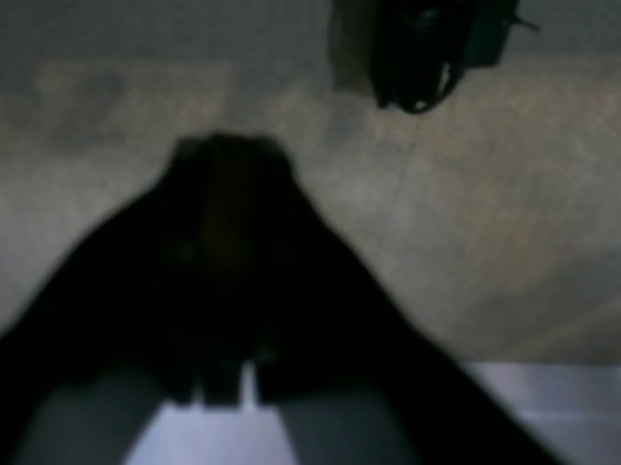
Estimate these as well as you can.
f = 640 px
[INFO] the surface at x=185, y=454 camera depth: 34.5 inches
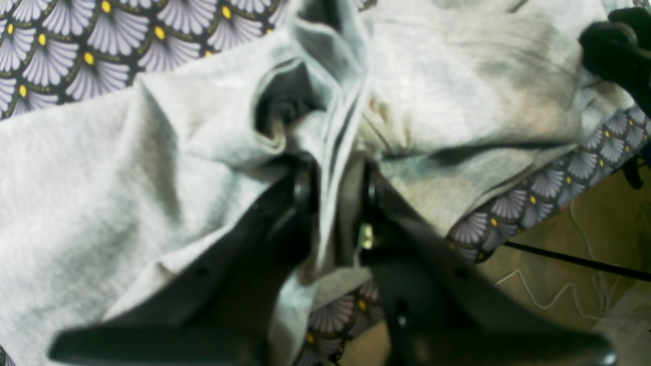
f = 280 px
[INFO] the light heather-grey cotton T-shirt @ x=458, y=92 camera depth: 6.0 inches
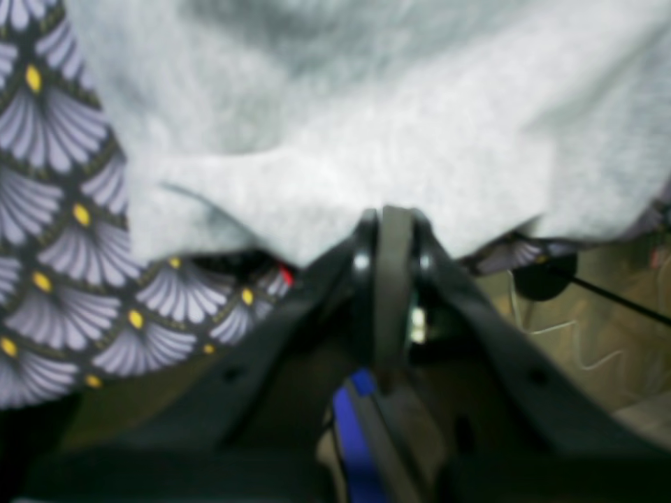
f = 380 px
[INFO] the T-shirt @ x=364, y=139 camera depth: 5.0 inches
